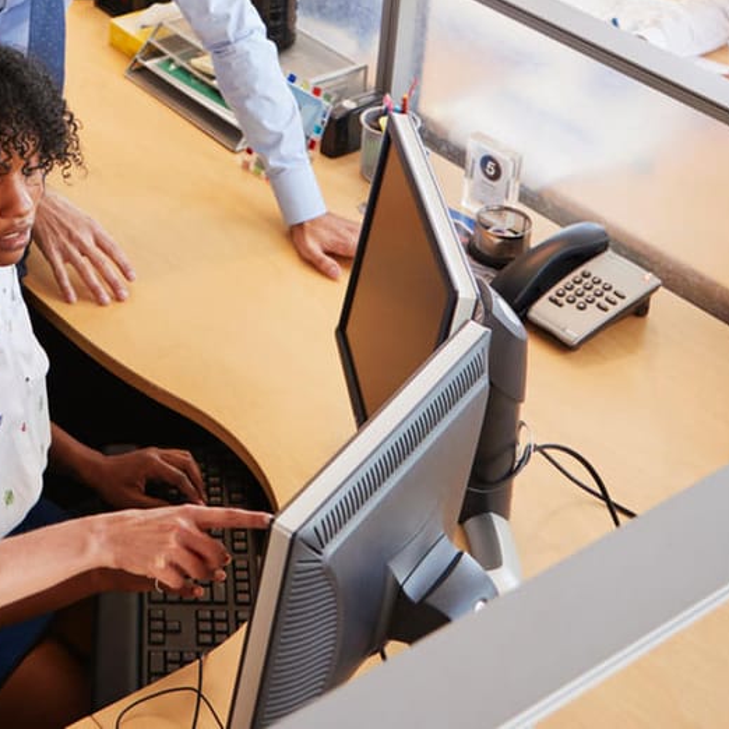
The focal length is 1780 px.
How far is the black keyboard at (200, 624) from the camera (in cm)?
202.0
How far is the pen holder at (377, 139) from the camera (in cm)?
265.4
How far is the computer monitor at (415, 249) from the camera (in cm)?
185.6
